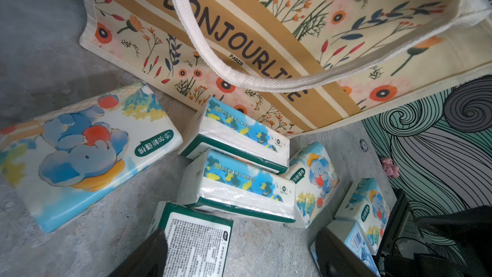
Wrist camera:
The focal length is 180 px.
- Would the white-blue floral pack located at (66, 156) sit on the left once the photo is rotated through 180 degrees?
= no
- In the picture, is moving to the white-blue floral pack from the centre a move towards or away from the left edge?
= towards
